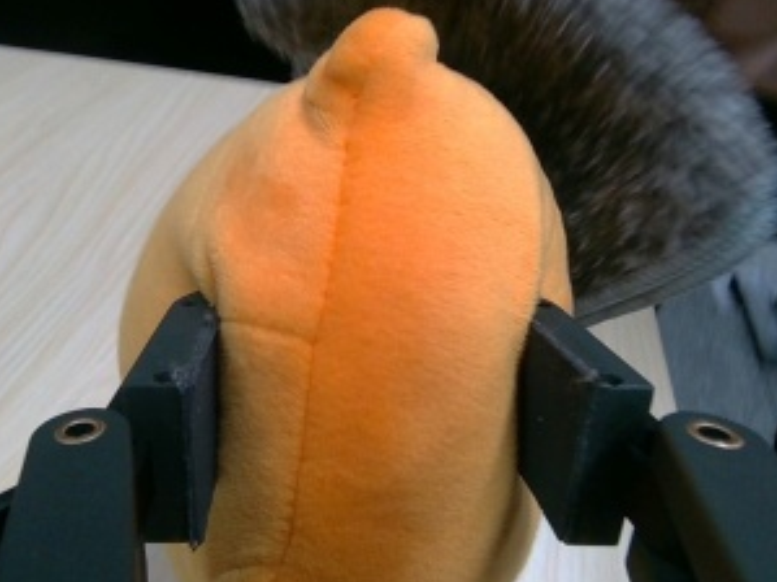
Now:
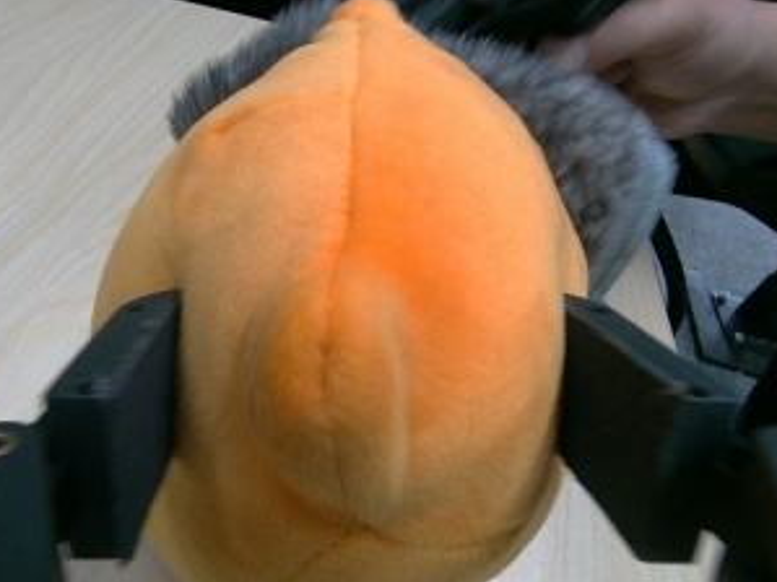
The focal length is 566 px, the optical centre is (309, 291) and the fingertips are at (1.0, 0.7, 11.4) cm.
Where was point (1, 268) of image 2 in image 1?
[57, 351]
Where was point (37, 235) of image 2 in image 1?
[86, 318]
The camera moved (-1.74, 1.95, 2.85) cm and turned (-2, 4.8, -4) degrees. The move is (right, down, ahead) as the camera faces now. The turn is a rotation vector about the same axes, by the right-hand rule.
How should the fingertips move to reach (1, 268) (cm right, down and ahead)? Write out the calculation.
In image 1: (57, 351)
Lens distortion: small
Without the rotation = (57, 351) rotated by (2, -4.8, 4) degrees = (-4, 313)
Parallax in y = 313 - 268 = 45 px
Pixels from centre = 313 - 291 = 22 px
Depth = (focal length * move down - pixels from centre * move ahead) / parallax = (566 * 1.95 - 22 * 2.85) / 45 = (1103.7 - 62.7) / 45 = 1041 / 45 = 23.1 cm
Right of the camera = (x - centre x) * depth / focal length = (1 - 309) * 23.1 / 566 = -12.6 cm
Down from the camera = (y - centre y) * depth / focal length = (268 - 291) * 23.1 / 566 = -0.9 cm
From the fingertips = (right, down, depth) - fingertips = (-12.6, -0.9, 23.1) - (1.0, 0.7, 11.4) = (-13.6, -1.6, 11.7) cm
Is that point where the fingertips would close? no
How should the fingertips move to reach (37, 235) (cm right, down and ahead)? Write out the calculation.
In image 1: (86, 318)
Lens distortion: small
Without the rotation = (86, 318) rotated by (2, -4.8, 4) degrees = (29, 281)
Parallax in y = 281 - 235 = 46 px
Pixels from centre = 281 - 291 = -10 px
Depth = (focal length * move down - pixels from centre * move ahead) / parallax = (566 * 1.95 - (-10) * 2.85) / 46 = (1103.7 - (-28.5)) / 46 = 1132.2 / 46 = 24.6 cm
Right of the camera = (x - centre x) * depth / focal length = (37 - 309) * 24.6 / 566 = -11.8 cm
Down from the camera = (y - centre y) * depth / focal length = (235 - 291) * 24.6 / 566 = -2.4 cm
From the fingertips = (right, down, depth) - fingertips = (-11.8, -2.4, 24.6) - (1.0, 0.7, 11.4) = (-12.8, -3.1, 13.2) cm
Is that point where the fingertips would close? no
